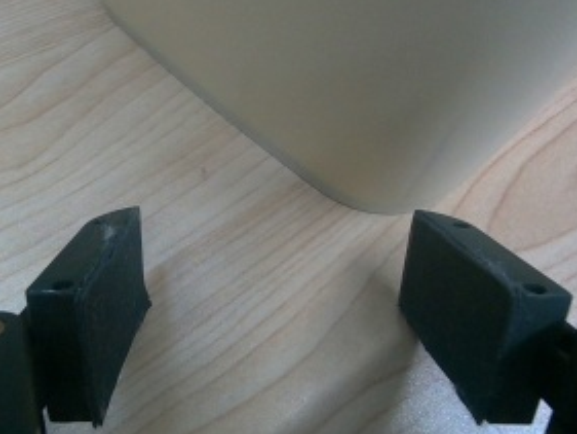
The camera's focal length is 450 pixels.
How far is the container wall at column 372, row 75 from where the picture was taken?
91 millimeters
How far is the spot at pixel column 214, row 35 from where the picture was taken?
116 millimeters
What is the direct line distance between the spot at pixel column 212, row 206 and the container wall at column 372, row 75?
52 millimeters
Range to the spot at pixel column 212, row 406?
93 millimeters
